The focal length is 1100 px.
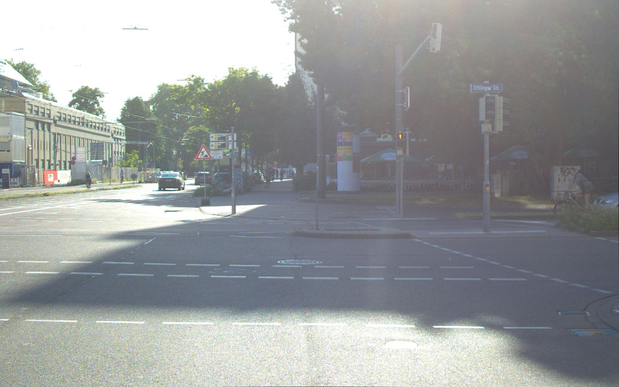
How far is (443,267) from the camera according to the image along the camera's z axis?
60.1 ft

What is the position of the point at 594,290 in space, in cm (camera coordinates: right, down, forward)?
(392, 138, 1512)

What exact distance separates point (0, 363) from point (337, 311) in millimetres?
4758

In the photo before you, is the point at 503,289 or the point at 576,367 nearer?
the point at 576,367

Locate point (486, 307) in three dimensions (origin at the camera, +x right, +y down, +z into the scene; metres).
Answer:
(2.17, 1.41, 13.34)

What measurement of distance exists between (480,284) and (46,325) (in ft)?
22.8

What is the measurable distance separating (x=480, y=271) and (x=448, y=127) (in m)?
29.7

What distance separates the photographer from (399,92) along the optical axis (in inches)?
1833

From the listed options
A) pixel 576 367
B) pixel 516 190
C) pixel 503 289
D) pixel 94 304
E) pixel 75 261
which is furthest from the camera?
pixel 516 190

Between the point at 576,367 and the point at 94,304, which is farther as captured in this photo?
the point at 94,304

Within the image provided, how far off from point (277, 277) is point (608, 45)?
95.5 ft

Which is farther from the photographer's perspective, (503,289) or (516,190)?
(516,190)

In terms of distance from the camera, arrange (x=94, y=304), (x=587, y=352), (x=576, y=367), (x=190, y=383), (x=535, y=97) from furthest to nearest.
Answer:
(x=535, y=97) → (x=94, y=304) → (x=587, y=352) → (x=576, y=367) → (x=190, y=383)

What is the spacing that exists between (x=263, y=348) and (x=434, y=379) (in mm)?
1901

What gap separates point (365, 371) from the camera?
8.95 meters

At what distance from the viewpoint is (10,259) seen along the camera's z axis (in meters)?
18.7

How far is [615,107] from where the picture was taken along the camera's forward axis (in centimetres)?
4307

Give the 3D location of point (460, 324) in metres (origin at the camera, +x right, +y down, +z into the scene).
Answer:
(1.63, 1.43, 11.77)

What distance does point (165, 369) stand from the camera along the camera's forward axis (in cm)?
889

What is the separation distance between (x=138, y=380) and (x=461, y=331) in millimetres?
4100

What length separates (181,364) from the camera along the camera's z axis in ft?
29.4

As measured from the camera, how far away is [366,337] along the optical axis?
10863 mm

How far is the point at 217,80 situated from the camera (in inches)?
3142
